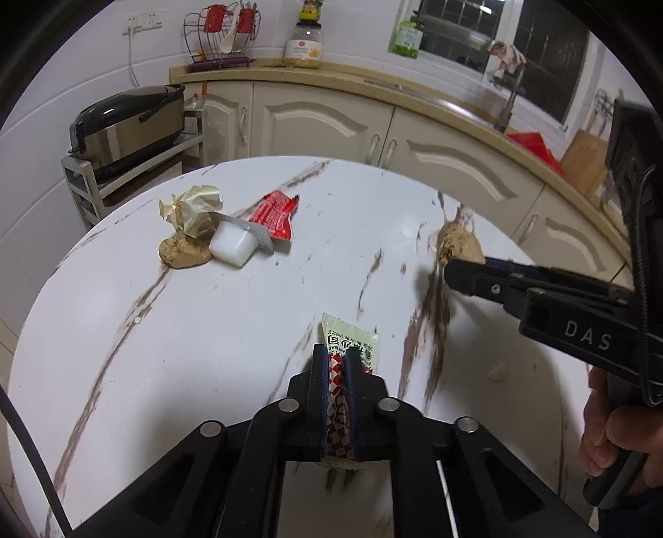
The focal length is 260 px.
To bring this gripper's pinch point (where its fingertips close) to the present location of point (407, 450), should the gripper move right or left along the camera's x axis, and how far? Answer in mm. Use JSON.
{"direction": "right", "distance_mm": 20}

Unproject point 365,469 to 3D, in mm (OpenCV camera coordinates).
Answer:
(16, 85, 111)

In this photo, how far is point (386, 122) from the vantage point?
58.9 centimetres

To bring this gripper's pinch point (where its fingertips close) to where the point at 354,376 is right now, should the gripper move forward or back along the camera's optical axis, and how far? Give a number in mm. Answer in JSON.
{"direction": "back", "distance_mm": 33}

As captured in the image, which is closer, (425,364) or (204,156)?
(425,364)

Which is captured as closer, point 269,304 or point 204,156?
point 269,304

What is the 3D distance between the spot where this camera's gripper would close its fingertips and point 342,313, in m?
0.05

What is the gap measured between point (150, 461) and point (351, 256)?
19.2 centimetres

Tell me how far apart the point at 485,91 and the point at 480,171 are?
0.64 metres

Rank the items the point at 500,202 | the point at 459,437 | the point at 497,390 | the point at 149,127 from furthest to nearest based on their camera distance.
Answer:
the point at 500,202 > the point at 149,127 > the point at 497,390 > the point at 459,437

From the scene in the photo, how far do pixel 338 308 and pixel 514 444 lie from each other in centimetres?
15.2

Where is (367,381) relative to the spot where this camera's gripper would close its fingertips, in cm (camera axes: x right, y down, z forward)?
(1.3, -0.3, -3.5)

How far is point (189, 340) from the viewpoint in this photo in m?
0.14

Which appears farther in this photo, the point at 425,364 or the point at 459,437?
the point at 425,364

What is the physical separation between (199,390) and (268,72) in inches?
32.34

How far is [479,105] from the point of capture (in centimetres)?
82.2

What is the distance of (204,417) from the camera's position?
0.373 feet

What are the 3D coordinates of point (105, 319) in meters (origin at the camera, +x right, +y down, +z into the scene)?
(-0.151, 0.016, 0.133)

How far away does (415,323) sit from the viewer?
0.18m

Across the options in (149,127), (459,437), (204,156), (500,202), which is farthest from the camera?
(204,156)

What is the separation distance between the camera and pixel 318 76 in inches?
21.24

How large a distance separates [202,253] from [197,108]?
87.0 centimetres

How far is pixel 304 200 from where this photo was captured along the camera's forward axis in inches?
9.85

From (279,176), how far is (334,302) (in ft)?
0.60

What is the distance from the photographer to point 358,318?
17.0 cm

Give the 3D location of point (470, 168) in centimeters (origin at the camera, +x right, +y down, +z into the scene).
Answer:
(36.6, -33.4, 58.9)

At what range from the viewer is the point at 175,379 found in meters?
0.12
